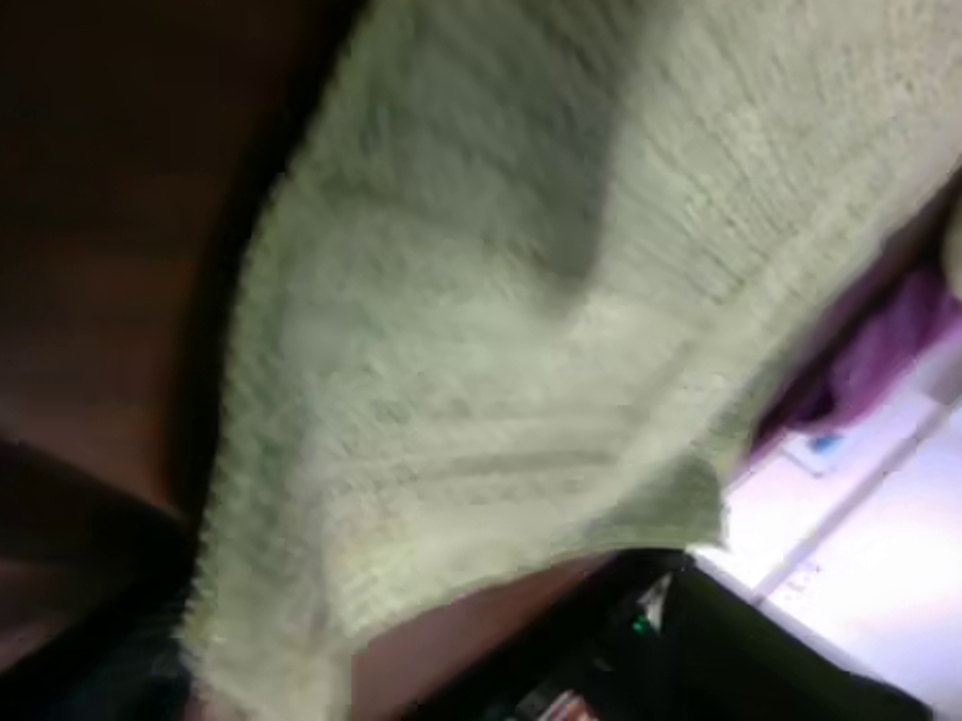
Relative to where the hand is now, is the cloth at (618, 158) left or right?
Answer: right
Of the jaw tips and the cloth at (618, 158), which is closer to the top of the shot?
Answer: the cloth at (618, 158)
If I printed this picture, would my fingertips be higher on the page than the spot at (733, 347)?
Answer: no
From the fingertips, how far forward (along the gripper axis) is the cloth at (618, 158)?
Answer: 0.027 metres
